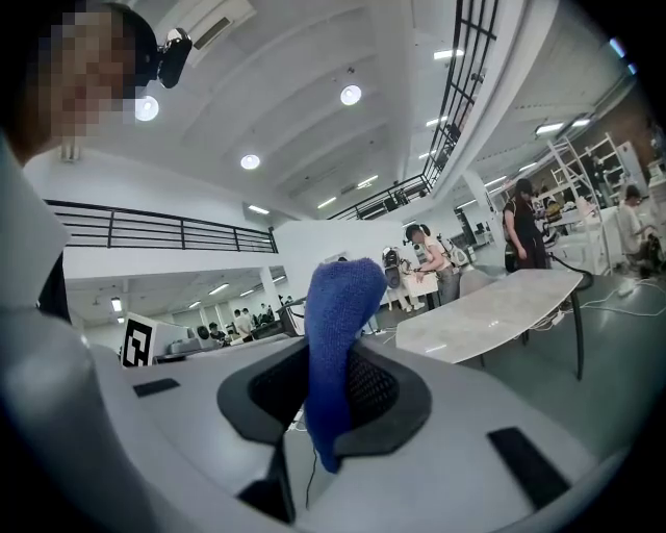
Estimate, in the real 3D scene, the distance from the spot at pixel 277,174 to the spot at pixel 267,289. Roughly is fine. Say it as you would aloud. four hundred eighty-one centimetres
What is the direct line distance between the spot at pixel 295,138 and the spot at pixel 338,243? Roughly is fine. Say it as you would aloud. four hundred twenty-one centimetres
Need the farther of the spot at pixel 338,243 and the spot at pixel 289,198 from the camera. the spot at pixel 289,198
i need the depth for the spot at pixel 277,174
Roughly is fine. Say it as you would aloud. five hundred ninety-seven centimetres
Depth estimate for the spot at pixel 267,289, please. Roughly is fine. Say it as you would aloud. four hundred fifty-one centimetres
